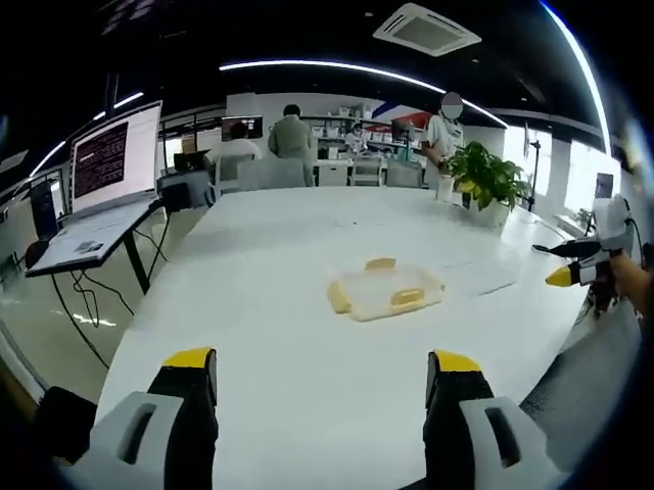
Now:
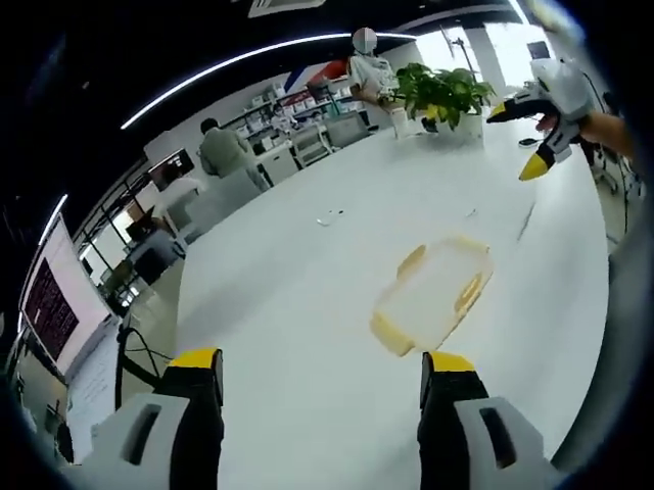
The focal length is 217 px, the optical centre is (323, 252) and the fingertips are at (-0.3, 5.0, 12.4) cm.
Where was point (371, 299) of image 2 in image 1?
[338, 275]
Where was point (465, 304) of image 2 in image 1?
[403, 304]
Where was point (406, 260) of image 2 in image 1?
[375, 261]
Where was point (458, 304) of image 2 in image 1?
[395, 299]
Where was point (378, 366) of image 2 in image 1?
[318, 311]
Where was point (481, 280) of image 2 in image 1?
[424, 296]
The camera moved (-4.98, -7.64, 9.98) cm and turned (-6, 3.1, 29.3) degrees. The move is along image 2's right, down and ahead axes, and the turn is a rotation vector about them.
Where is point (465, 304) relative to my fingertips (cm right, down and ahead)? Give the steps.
In image 1: (403, 304)
Lens distortion: too large to triangulate
Depth by eye ≈ 20.3 cm
Right of the camera ≈ 16.2 cm
Down from the camera ≈ 5.9 cm
From the fingertips = (right, down, depth) - fingertips = (16.2, 5.9, 20.3) - (-0.3, 5.0, 12.4) = (16.5, 0.9, 7.9) cm
Would the fingertips close on that exact spot? no
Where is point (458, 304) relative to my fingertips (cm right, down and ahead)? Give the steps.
In image 1: (395, 299)
Lens distortion: too large to triangulate
Depth by eye ≈ 20.0 cm
Right of the camera ≈ 14.9 cm
Down from the camera ≈ 5.7 cm
From the fingertips = (right, down, depth) - fingertips = (14.9, 5.7, 20.0) - (-0.3, 5.0, 12.4) = (15.2, 0.7, 7.6) cm
Would the fingertips close on that exact spot? no
